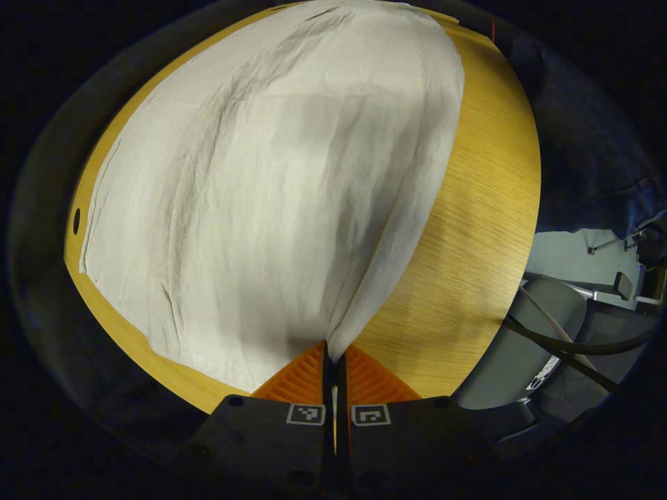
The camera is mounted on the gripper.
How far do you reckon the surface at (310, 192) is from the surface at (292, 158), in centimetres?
around 2.8 cm
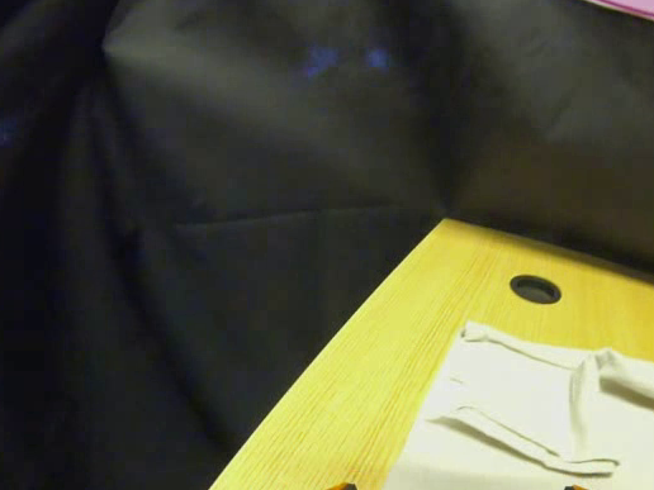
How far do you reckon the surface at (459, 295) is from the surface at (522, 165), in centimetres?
around 18.1 cm
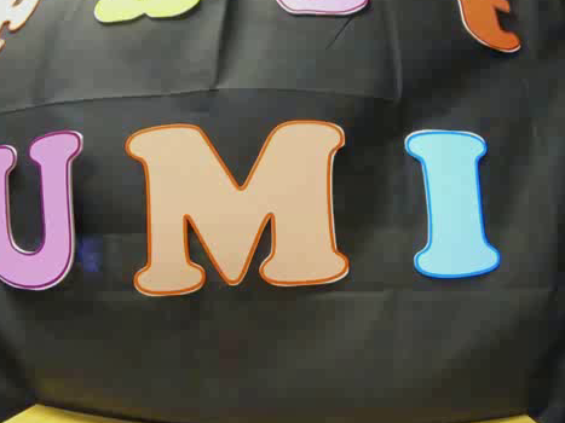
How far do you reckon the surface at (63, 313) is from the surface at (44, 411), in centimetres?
around 22.1 cm
